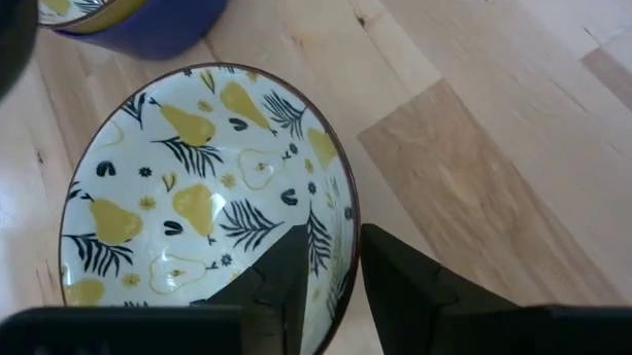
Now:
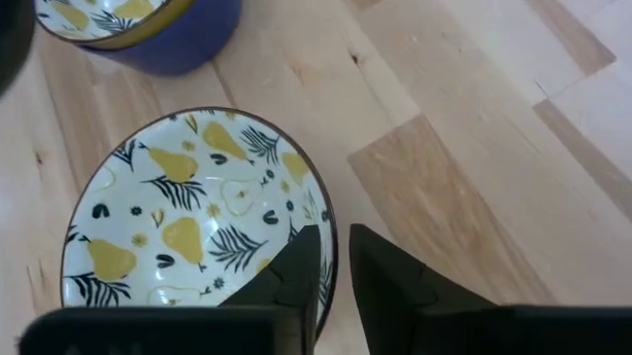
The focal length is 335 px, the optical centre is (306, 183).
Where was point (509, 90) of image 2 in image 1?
[549, 41]
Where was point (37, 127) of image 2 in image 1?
[36, 125]
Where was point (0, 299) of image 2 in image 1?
[14, 302]
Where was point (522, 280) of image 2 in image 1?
[572, 268]
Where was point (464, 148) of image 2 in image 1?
[495, 116]
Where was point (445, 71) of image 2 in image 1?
[469, 26]
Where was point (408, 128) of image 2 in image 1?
[427, 96]
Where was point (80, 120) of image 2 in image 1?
[77, 115]
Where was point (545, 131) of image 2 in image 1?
[598, 88]
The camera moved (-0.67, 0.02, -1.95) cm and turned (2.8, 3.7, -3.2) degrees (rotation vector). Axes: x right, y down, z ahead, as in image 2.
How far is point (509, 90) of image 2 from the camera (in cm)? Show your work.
Same point in image 1: (549, 41)
Lens distortion: small
Without the rotation = (549, 41) rotated by (-2.8, -3.7, 3.2) degrees = (520, 78)
Parallax in y = 78 - 90 = -12 px
Pixels from centre = 78 - 183 = -105 px
Depth = (focal length × move down - pixels from centre × move ahead) / parallax = (335 × 0.02 - (-105) × (-1.95)) / (-12) = (6.7 - 204.75) / (-12) = -198.05 / (-12) = 16.5 cm
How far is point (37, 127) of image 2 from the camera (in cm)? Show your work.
Same point in image 1: (36, 125)
Lens distortion: small
Without the rotation = (36, 125) rotated by (-2.8, -3.7, 3.2) degrees = (4, 123)
Parallax in x = 4 - 37 = -33 px
Pixels from centre = 4 - 306 = -302 px
Depth = (focal length × move right - pixels from centre × move ahead) / parallax = (335 × (-0.67) - (-302) × (-1.95)) / (-33) = (-224.45 - 588.9) / (-33) = -813.35 / (-33) = 24.6 cm
